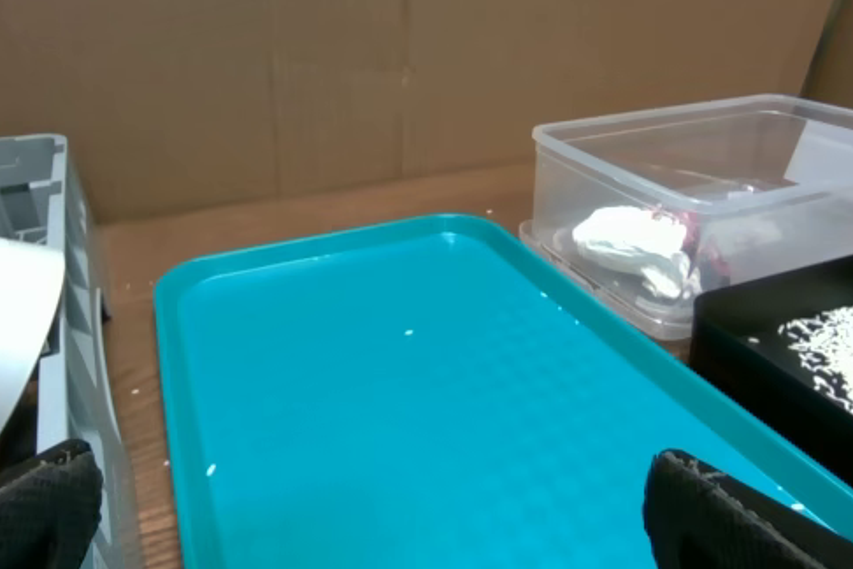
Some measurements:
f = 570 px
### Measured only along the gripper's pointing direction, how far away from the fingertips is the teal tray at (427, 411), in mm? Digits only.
197

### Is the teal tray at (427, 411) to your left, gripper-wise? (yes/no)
No.

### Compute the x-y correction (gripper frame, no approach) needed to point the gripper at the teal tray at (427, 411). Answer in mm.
right: 31 and down: 153

